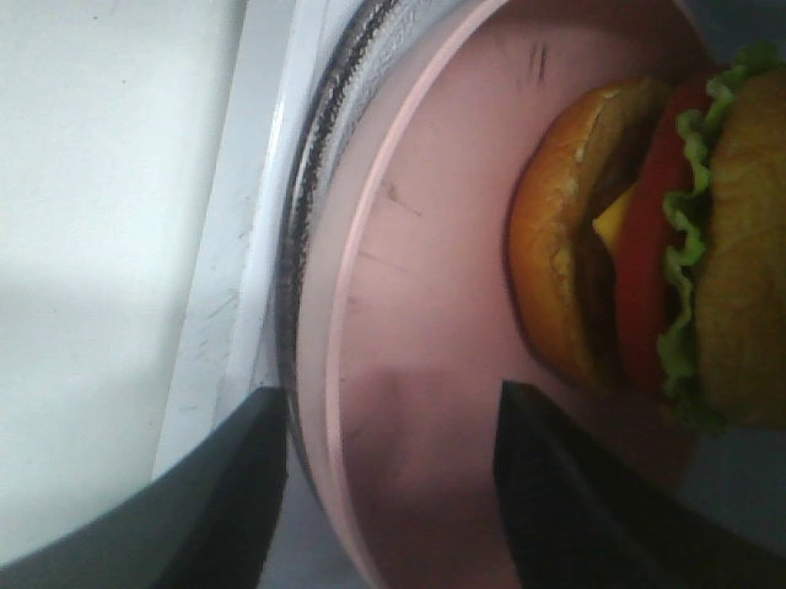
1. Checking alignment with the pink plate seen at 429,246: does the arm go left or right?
right
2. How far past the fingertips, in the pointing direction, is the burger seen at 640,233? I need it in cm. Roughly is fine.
5cm
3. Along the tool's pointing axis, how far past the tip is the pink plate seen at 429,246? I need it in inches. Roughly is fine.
3in
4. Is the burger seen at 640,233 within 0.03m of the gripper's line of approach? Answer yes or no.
no
